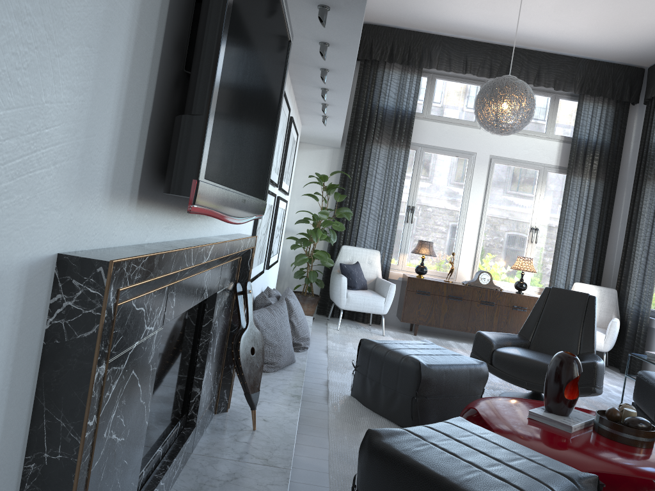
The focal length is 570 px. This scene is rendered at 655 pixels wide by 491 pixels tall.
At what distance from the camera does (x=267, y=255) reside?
3.96 m

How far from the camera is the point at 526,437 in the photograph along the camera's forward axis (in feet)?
7.60

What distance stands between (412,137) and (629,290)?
2816mm

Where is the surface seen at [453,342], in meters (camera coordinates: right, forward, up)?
(1.32, 5.91, -1.25)

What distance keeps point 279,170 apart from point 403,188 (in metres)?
3.06

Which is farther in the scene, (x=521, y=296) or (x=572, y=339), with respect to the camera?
(x=521, y=296)

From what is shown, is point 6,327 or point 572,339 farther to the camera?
point 572,339

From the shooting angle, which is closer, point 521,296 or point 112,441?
point 112,441

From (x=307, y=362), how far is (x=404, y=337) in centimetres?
190

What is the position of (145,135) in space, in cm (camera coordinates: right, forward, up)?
(-35, 109, 17)

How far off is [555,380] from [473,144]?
168 inches

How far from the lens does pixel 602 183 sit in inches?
249

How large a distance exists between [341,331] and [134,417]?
4.43 metres

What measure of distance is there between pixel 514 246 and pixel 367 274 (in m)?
1.75

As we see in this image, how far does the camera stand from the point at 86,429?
0.80 metres

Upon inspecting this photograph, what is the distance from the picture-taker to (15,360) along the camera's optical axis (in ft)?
2.41

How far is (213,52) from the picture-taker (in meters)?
1.06

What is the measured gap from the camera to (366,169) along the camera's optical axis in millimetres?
6301

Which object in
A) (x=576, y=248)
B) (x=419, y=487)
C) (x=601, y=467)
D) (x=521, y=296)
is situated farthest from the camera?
(x=576, y=248)

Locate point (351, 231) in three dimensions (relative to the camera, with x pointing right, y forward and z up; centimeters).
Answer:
(27, 633, -9)

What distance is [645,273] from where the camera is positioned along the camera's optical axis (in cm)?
570

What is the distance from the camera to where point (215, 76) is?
1.06m

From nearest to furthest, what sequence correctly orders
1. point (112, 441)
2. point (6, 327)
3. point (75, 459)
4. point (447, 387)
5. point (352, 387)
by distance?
point (6, 327), point (75, 459), point (112, 441), point (447, 387), point (352, 387)
